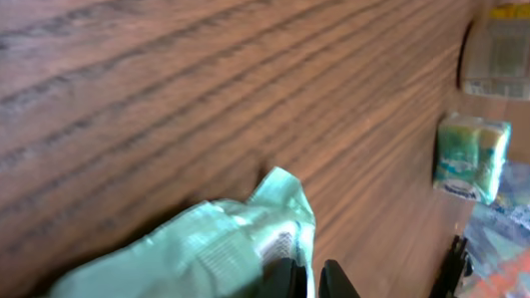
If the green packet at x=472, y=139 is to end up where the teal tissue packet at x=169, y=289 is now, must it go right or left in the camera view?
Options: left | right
left
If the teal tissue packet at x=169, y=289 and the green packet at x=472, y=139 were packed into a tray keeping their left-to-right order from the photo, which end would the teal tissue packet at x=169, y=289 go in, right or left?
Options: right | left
left
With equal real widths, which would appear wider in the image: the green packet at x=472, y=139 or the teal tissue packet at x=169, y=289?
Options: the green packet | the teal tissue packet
the teal tissue packet
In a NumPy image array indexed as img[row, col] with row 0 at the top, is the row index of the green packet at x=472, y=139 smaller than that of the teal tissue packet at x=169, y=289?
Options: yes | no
yes
